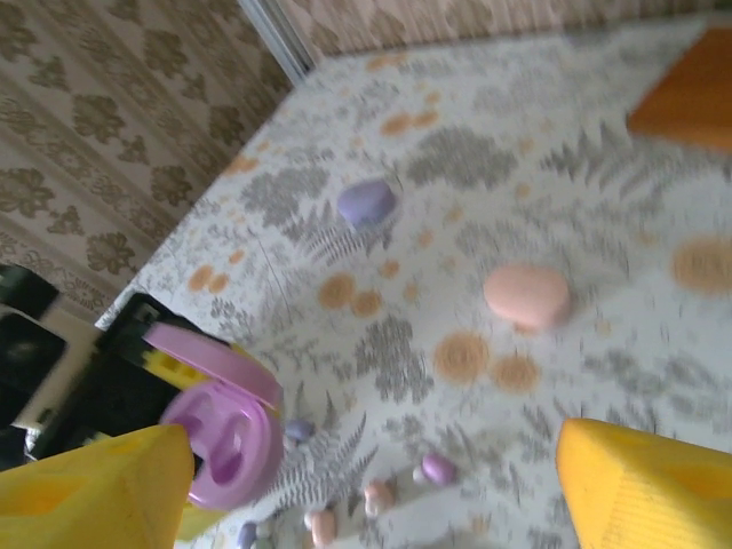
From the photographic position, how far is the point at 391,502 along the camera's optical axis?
0.960 feet

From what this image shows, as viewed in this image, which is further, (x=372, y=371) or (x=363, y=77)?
(x=363, y=77)

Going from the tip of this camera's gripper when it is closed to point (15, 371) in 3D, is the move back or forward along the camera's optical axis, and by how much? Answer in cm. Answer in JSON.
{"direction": "forward", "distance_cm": 7.2}

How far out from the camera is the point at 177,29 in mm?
675

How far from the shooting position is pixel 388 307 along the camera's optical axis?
0.39 m

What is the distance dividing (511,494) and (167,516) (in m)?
0.23

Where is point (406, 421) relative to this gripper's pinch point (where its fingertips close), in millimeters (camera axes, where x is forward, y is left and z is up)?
(229, -26, -71)

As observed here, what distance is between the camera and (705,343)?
0.859ft

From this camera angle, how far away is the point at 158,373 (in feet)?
0.66

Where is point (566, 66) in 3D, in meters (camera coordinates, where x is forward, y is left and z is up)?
(0.461, -0.206, 0.216)

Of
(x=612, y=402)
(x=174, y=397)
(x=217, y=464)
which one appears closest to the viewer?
(x=217, y=464)

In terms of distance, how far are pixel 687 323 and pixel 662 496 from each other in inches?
10.27

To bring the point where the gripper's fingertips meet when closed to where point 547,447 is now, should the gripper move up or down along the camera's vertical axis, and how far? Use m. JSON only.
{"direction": "down", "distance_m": 0.070}

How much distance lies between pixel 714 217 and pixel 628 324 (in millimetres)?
98

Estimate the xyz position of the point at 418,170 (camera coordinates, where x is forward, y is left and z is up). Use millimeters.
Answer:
(477, -52, 110)

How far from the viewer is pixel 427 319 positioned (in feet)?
1.19

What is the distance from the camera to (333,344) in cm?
39.4

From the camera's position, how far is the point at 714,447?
23.3 cm

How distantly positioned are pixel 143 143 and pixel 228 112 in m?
0.15

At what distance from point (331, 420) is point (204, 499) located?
204 millimetres

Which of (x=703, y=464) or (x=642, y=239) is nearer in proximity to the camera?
(x=703, y=464)

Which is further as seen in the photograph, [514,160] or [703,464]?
[514,160]

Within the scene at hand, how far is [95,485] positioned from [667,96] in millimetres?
441

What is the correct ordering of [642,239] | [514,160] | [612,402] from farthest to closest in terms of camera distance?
1. [514,160]
2. [642,239]
3. [612,402]

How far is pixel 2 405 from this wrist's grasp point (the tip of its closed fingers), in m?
0.16

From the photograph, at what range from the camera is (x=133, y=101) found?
0.66 meters

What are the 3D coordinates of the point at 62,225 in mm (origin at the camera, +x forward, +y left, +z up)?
(630, 437, 69)
